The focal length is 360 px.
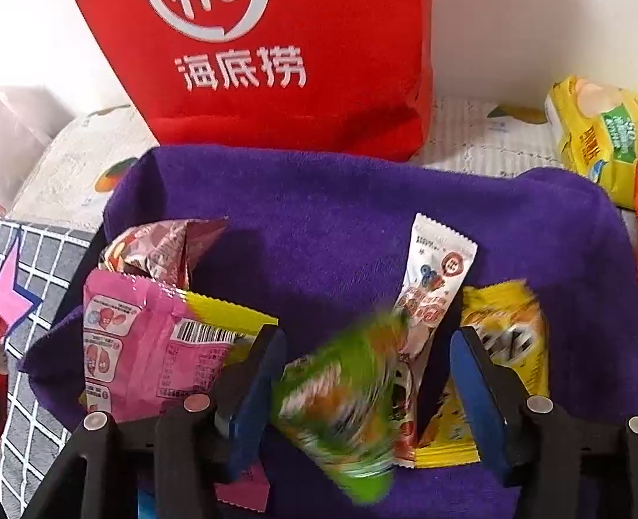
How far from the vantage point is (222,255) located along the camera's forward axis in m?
0.228

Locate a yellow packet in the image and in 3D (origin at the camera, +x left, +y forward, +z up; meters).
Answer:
(508, 328), at (-0.069, 0.118, -0.026)

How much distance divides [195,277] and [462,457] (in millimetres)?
184

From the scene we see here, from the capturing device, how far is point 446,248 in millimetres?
178

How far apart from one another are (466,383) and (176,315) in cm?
12.2

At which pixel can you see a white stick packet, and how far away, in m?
(434, 277), 0.168 m

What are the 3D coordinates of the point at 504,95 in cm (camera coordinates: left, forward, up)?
(-16.2, 26.6, 14.6)

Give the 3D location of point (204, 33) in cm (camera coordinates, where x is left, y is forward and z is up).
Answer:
(7.0, 17.0, 12.7)

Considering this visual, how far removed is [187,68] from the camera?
0.655 ft

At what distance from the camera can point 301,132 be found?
0.226m

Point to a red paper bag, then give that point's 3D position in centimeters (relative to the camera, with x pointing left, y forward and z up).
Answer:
[257,0], at (3.6, 14.5, 12.8)

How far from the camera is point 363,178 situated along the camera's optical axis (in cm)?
20.5

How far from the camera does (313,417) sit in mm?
108

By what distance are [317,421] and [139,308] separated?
99 millimetres

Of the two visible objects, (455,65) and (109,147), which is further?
(109,147)

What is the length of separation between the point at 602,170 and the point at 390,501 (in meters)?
0.224

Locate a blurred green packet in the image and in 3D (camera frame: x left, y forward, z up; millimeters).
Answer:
(345, 400), at (-7, 109, -45)

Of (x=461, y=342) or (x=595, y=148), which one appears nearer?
(x=461, y=342)

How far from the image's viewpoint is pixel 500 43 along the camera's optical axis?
229 millimetres

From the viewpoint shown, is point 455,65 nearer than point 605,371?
No

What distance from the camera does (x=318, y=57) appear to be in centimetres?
17.1

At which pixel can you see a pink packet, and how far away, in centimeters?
(140,345), 14.0 centimeters
